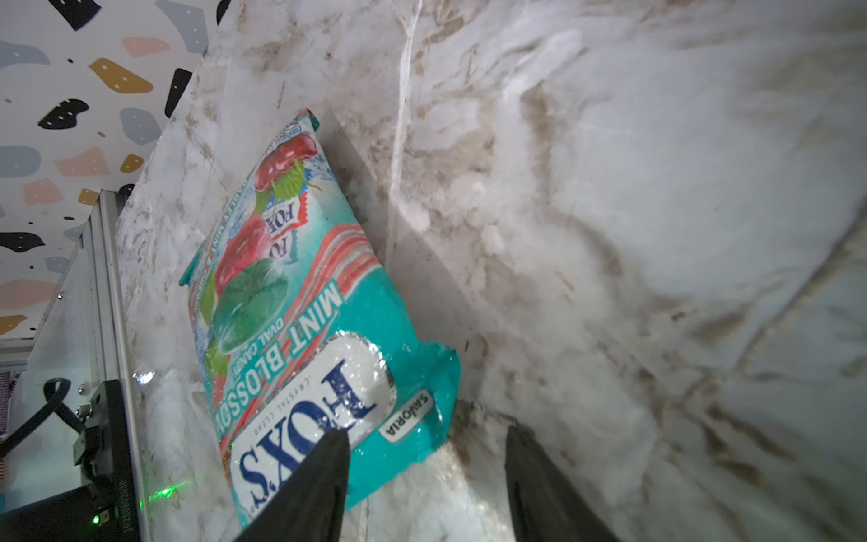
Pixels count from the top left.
Q1. Should the arm shift up or down, in the image from its camera, to be aimed at the teal candy bag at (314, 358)? Use a full sentence.
A1. Seen from the hand camera, aiming at the teal candy bag calls for a shift up.

Q2. Distance from the jaw tips to the teal candy bag along the approach axis in mm? Use a full sentence.
A2. The along-axis distance from the fingertips to the teal candy bag works out to 22 millimeters.

